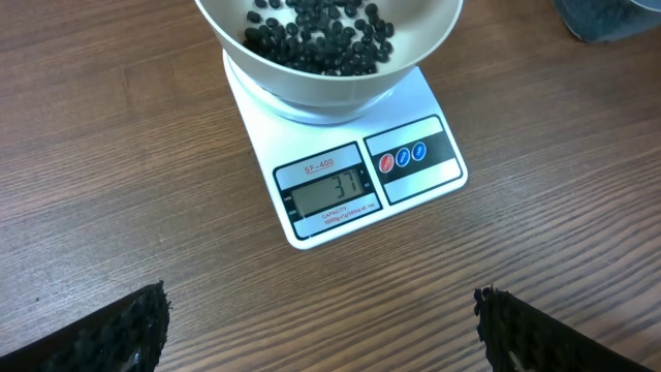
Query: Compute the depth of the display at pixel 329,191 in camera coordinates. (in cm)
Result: ~24.6 centimeters
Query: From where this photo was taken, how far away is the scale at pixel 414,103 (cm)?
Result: ~27.0 centimeters
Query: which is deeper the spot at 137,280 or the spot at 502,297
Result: The spot at 137,280
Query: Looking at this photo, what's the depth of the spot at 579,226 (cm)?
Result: ~28.4 centimeters
